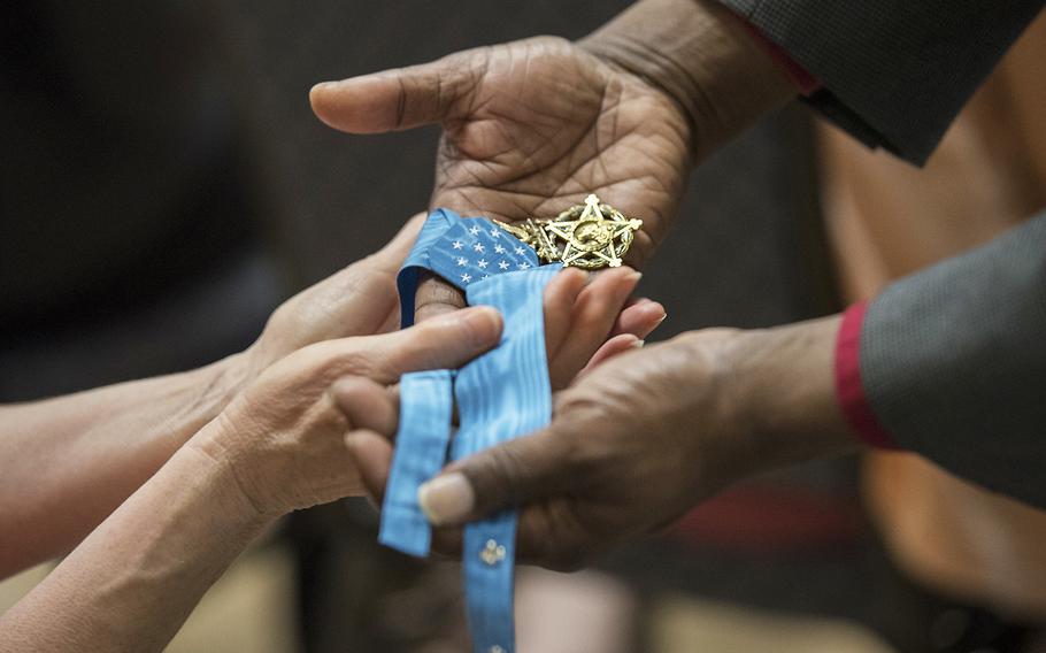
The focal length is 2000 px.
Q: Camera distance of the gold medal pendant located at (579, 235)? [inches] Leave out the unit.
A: 36.1
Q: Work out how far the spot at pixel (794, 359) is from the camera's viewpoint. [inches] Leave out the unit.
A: 29.2
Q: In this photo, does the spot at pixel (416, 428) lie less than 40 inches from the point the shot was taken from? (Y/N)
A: Y
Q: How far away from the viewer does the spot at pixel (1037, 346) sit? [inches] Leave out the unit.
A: 27.8
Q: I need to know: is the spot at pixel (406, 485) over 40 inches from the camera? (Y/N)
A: N
